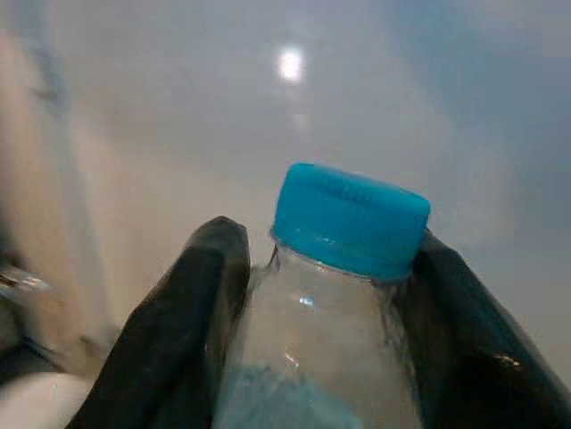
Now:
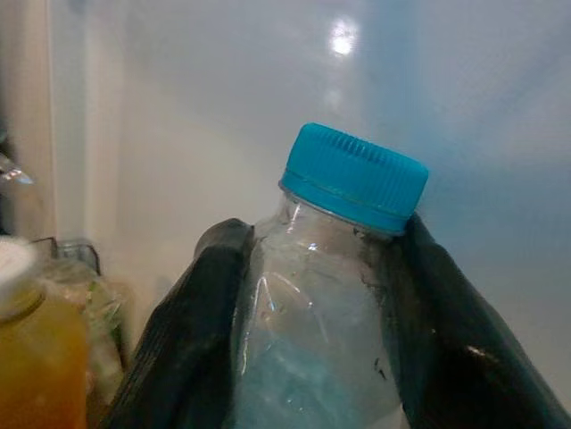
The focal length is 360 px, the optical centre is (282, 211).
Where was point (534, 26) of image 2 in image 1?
out of view
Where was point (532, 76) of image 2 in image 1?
out of view
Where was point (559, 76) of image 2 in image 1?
out of view
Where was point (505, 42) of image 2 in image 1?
out of view
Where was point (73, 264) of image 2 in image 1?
hidden
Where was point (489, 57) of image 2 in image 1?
out of view
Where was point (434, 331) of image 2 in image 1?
on the gripper
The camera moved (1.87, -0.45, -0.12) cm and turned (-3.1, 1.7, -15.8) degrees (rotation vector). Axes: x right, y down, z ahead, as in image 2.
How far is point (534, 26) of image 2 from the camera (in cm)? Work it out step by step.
Same point in image 1: out of view, so can't triangulate
Depth ≈ 8.2 cm
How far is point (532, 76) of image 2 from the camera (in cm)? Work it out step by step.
Same point in image 1: out of view, so can't triangulate
Depth ≈ 8.3 cm
